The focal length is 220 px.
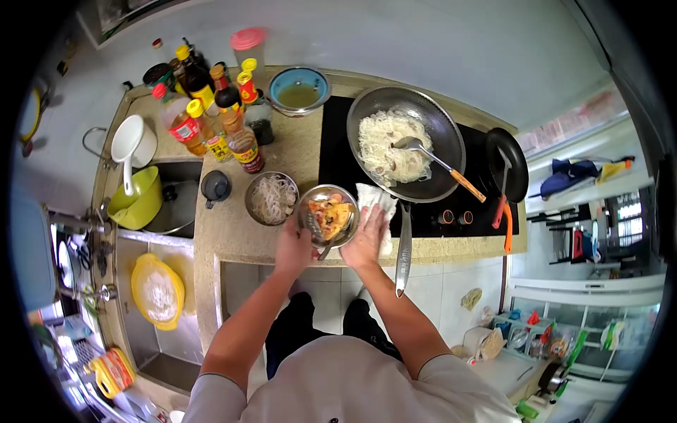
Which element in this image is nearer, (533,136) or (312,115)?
(312,115)

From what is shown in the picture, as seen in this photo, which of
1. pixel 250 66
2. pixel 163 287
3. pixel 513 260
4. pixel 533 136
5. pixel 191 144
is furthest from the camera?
pixel 513 260

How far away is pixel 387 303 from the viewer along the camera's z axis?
43.2 cm

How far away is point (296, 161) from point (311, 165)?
0.140ft

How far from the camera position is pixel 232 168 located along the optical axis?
0.550m

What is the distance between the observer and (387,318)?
16.38 inches

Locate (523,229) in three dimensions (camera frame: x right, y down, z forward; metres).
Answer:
(0.801, 0.094, 0.711)

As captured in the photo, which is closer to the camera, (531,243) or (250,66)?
(250,66)

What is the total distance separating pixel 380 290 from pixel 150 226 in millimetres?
757

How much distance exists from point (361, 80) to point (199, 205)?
0.645m

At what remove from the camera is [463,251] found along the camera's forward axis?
637 mm

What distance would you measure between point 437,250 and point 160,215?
97.6cm

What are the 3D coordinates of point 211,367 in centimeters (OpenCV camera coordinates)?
(-22.1, 26.8, 23.8)

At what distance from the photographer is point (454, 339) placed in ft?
4.774

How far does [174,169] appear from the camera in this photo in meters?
0.718

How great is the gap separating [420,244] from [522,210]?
0.605 metres

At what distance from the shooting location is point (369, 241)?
529 millimetres

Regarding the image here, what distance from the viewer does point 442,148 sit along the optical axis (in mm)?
560

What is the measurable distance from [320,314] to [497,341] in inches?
55.75

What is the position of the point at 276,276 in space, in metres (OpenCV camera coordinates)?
(-0.116, 0.120, 0.356)

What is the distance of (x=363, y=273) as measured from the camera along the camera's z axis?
47.7 cm

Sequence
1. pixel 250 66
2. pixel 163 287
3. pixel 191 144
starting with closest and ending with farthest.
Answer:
pixel 250 66
pixel 191 144
pixel 163 287

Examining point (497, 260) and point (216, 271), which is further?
point (497, 260)
